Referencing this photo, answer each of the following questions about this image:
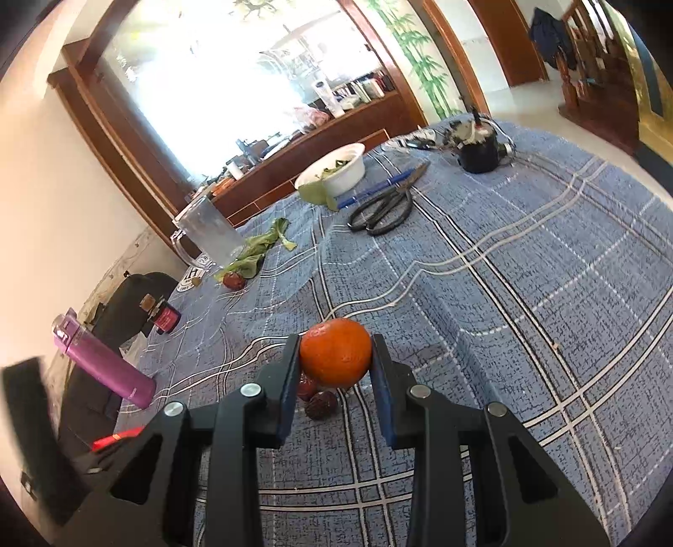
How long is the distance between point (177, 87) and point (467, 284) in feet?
5.310

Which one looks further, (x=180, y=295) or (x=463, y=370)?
(x=180, y=295)

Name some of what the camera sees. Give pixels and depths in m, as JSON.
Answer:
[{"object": "black pot", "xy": [477, 153], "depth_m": 0.254}, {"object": "red jar", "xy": [166, 317], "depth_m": 0.459}, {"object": "blue pen", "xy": [370, 192], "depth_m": 0.386}]

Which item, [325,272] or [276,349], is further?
[325,272]

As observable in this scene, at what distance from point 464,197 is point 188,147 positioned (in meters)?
1.480

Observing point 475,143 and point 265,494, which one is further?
point 475,143

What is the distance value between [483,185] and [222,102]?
1280 millimetres

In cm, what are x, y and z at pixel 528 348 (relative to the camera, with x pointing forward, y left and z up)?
(12.6, -12.5, -4.5)

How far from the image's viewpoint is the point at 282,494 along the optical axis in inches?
5.46

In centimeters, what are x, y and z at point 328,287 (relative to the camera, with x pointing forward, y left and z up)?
(26.6, 0.5, -1.0)

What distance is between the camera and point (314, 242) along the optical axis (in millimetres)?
379

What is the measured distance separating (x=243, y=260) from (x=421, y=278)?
1.054 feet

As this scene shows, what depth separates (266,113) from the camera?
1.001m

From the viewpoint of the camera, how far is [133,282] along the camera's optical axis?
1109 mm

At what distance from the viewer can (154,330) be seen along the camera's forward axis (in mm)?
508

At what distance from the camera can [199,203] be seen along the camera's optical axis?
42.9 cm

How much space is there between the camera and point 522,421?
10.0 centimetres

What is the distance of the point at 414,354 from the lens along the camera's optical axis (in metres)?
0.173
